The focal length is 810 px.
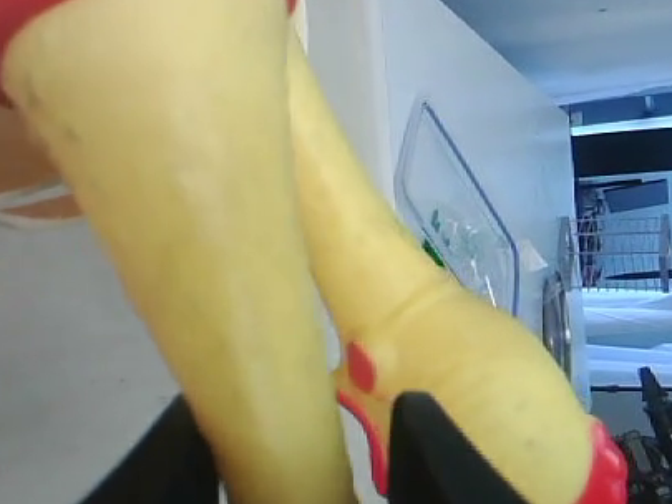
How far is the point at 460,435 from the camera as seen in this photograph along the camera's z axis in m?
0.103

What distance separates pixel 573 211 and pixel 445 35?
4.051 feet

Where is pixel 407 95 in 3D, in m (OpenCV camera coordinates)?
(0.070, -0.155, 0.806)

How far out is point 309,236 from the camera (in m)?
0.193

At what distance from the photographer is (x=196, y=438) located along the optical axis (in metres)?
0.107

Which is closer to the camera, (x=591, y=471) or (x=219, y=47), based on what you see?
(x=219, y=47)

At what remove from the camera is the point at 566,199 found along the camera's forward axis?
2043 millimetres

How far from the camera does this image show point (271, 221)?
104 millimetres

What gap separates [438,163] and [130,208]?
2.647 feet

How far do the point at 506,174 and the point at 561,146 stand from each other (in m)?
0.851

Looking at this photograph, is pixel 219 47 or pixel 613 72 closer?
pixel 219 47

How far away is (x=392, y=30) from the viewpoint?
2.549ft

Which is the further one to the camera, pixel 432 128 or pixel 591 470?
pixel 432 128

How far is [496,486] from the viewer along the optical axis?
9.1 centimetres

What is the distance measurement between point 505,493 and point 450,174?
85.4 centimetres

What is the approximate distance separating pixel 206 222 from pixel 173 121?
1.3cm

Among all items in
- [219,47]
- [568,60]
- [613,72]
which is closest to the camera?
[219,47]

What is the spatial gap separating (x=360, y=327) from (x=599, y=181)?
5.721m

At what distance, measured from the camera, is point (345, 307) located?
0.192 m

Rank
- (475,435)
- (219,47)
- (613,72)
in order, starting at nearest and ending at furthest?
1. (219,47)
2. (475,435)
3. (613,72)

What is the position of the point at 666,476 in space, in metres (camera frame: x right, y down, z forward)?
(0.519, 0.353, 1.335)

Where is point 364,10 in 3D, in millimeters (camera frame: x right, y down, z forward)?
(25, -219, 737)

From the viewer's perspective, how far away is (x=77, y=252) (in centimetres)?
36.5
